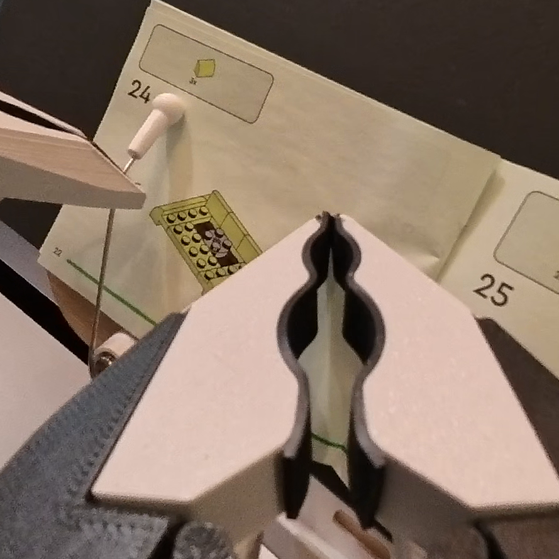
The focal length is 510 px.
Q1. Please report the distance between the lens and the surface at (156,273). Give it in centimeters.
A1. 18 cm.

Q2. Find which of the surface at (271,115) and the surface at (539,190) lies farther from the camera.
A2. The surface at (271,115).

Q3. The surface at (543,147) nearer to the lens than the surface at (110,178)?
A3. Yep.

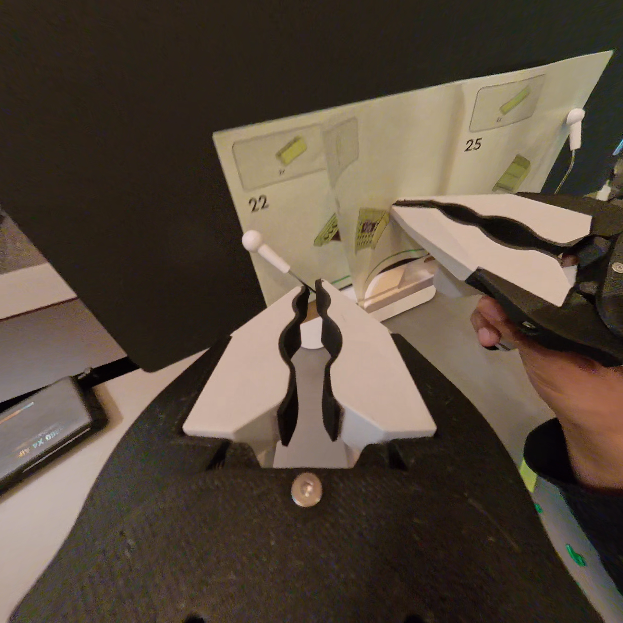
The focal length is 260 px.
Q4. Please report the distance between the lens and the surface at (557,361). Give it in centimeters.
A4. 15 cm.

Q5. Find which of the surface at (186,136) and the surface at (391,548) lies farther from the camera.
A5. The surface at (186,136).

Q6. The surface at (485,48) nearer to the lens than the surface at (198,31)?
A6. Nope.

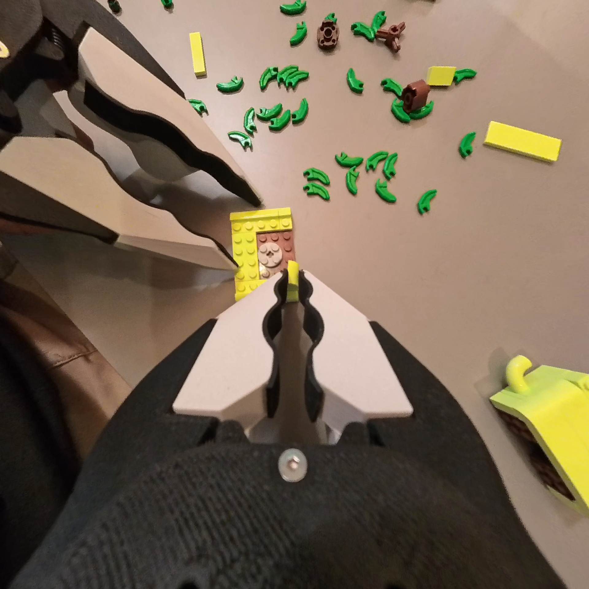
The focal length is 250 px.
Q7. Please report the distance between the lens and the surface at (409,207). Give it in centimeters.
A7. 17 cm.

Q8. The surface at (327,321) nearer to the lens than the surface at (566,242)?
A8. Yep.

